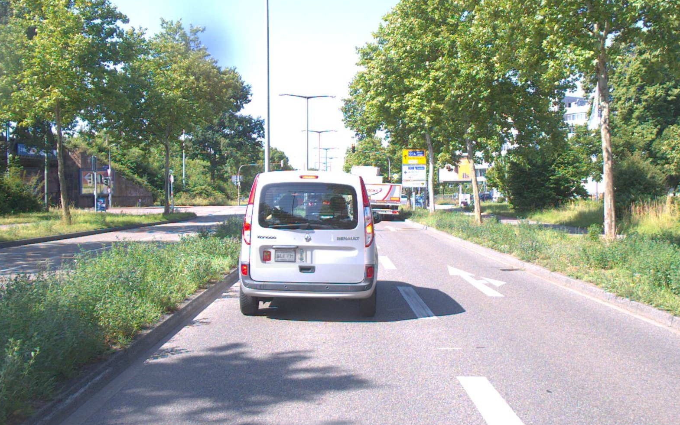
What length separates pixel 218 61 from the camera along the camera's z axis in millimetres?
45782

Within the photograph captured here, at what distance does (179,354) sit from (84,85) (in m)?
26.6

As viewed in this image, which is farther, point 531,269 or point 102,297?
point 531,269

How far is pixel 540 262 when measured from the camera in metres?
15.1

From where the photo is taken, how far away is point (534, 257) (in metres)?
15.7

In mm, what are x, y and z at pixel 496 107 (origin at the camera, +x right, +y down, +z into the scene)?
(6199, -3969, 27752)

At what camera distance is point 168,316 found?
784cm

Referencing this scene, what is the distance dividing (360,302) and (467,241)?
574 inches

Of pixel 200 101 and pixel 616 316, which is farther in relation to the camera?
pixel 200 101

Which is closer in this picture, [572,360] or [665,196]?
[572,360]

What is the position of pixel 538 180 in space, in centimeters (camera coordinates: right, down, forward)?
(1324, -206, 4684)

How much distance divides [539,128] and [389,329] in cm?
2227

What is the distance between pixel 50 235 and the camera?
24313mm

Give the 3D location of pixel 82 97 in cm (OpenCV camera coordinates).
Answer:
(-1116, -476, 3019)

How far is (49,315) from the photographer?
545 cm

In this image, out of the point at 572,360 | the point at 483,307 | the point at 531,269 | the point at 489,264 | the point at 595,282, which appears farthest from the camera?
the point at 489,264

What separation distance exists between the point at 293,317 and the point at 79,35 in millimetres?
21470

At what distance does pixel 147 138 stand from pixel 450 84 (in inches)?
1112

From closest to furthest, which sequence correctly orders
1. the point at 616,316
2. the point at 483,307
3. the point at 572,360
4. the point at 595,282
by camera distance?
1. the point at 572,360
2. the point at 616,316
3. the point at 483,307
4. the point at 595,282

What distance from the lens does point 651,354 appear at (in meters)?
6.90

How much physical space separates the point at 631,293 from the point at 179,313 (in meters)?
6.39

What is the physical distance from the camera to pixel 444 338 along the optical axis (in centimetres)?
754

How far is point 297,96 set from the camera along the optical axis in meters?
65.2
